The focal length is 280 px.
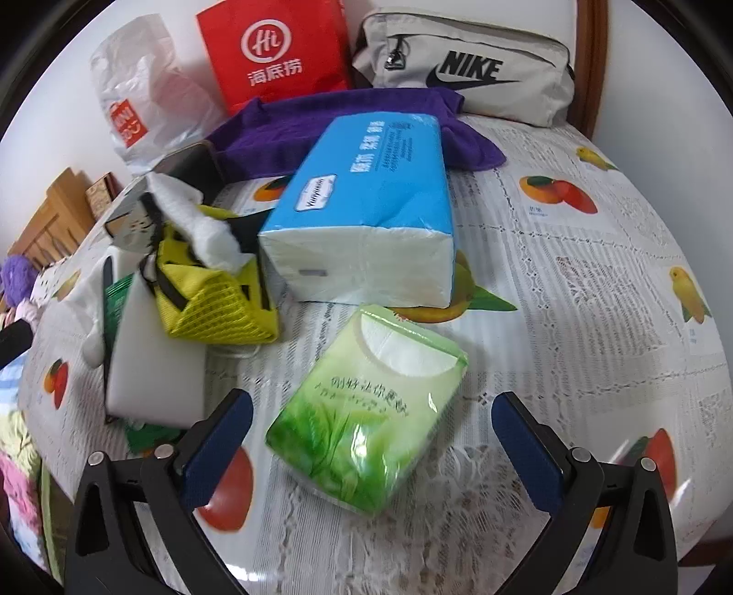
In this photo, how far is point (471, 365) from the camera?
0.130 m

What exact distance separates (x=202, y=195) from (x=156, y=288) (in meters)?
0.173

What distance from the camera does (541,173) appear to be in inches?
8.84

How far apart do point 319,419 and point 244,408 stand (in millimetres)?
30

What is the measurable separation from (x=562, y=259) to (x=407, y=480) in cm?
16.9

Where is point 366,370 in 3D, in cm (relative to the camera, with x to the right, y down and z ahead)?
(-0.2, 2.3, 10.7)

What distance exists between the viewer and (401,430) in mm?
94

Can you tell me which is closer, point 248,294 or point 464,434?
point 464,434

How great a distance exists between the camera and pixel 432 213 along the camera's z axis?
0.112 meters

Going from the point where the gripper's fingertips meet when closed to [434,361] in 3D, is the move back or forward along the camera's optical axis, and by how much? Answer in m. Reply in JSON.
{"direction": "back", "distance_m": 0.024}

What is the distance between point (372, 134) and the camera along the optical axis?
0.509ft

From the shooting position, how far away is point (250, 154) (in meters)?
0.236

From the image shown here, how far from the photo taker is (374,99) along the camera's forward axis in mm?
331

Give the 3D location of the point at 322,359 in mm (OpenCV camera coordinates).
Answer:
(-20, 19, 112)

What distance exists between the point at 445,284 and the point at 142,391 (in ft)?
0.495

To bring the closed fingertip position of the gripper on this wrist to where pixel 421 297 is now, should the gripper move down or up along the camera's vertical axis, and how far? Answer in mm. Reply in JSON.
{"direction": "up", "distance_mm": 44}

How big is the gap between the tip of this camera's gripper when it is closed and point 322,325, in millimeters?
46

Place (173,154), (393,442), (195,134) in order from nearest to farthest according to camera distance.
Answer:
(393,442) < (173,154) < (195,134)

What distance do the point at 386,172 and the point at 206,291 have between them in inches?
4.04

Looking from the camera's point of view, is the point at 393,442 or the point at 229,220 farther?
the point at 229,220

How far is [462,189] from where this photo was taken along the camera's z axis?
21.1 centimetres

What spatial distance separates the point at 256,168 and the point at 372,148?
0.170 metres

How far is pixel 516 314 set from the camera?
0.466 feet

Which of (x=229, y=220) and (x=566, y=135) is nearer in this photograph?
(x=229, y=220)

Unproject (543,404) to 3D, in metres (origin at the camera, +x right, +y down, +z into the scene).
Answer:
(0.082, 0.045, 0.113)

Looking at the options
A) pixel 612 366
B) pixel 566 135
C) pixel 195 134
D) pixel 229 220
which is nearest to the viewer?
pixel 612 366

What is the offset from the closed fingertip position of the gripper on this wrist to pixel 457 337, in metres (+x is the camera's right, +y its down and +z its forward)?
(0.042, -0.023, 0.009)
